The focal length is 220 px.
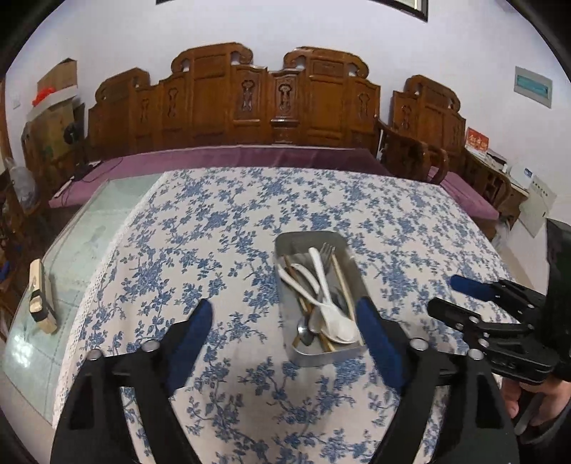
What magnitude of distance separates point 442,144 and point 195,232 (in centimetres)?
169.9

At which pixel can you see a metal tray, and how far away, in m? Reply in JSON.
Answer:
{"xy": [285, 246], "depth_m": 0.384}

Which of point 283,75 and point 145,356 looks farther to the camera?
point 283,75

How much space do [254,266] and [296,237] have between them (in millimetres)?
89

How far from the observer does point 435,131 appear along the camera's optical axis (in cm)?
115.2

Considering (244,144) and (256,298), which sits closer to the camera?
(256,298)

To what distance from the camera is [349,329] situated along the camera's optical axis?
0.908ft

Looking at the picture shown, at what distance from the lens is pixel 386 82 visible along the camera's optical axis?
1.03m

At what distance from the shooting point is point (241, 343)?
27.6cm

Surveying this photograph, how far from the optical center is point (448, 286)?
360 millimetres

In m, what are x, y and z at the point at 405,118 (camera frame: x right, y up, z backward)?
(0.802, 0.834, -1.135)

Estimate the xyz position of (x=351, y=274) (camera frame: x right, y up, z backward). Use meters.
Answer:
(0.108, -0.051, -0.343)

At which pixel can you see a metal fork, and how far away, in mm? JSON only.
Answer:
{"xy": [325, 248], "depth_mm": 397}

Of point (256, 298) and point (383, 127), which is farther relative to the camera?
point (383, 127)

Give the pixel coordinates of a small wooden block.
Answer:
(41, 296)

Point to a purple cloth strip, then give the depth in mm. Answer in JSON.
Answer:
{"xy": [228, 157], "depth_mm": 1026}

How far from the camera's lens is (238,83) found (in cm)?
102.6

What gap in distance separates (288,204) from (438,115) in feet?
4.82

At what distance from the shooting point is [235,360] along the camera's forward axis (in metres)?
0.26

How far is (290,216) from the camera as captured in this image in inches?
19.48

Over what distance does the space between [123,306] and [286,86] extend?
1309 millimetres
